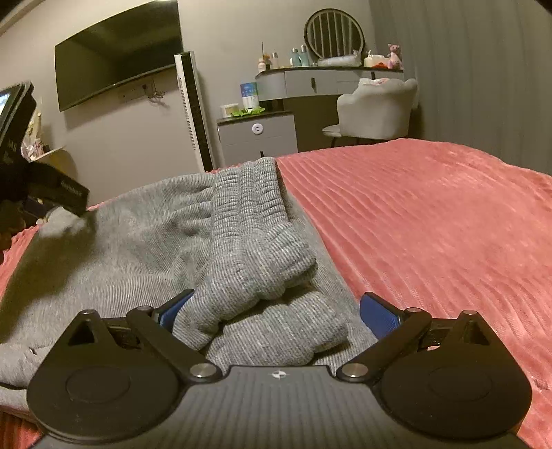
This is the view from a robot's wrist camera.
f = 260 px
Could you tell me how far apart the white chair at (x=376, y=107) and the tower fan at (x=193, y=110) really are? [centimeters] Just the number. 97.7
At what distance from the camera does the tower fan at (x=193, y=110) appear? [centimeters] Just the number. 127.6
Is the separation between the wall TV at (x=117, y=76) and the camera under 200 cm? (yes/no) Yes
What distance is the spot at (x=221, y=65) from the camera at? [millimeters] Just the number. 1334
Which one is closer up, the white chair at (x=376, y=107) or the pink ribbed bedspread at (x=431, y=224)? pink ribbed bedspread
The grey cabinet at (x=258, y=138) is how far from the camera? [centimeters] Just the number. 126.8
